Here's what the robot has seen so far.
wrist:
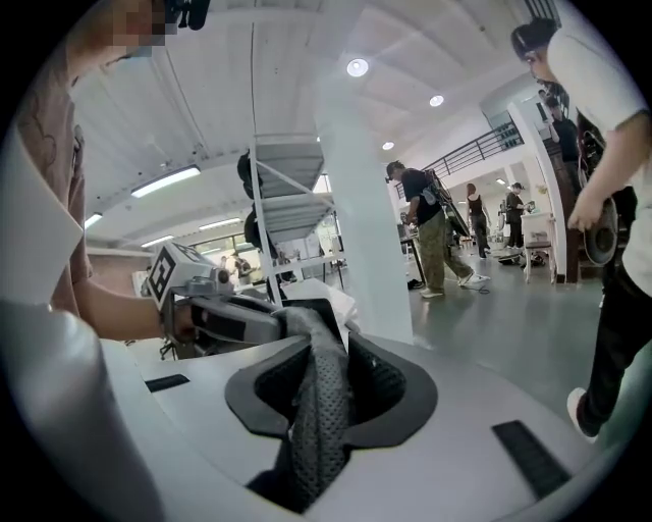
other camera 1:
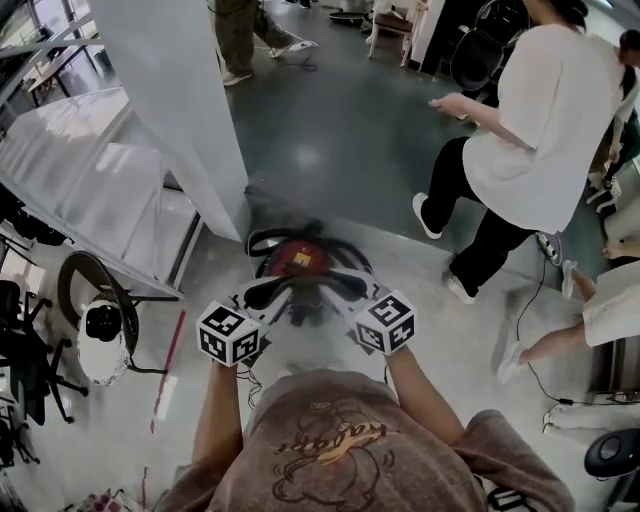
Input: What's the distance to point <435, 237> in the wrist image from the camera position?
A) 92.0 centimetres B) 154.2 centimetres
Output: B
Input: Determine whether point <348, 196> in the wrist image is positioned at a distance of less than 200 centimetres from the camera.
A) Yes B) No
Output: A
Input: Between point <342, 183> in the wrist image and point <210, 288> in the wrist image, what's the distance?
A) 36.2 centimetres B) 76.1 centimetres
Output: B
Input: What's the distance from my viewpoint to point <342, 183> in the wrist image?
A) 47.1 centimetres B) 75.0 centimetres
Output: B
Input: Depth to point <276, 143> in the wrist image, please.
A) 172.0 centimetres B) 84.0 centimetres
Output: B
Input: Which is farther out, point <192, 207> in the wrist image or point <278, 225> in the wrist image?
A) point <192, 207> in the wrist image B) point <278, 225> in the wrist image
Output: A
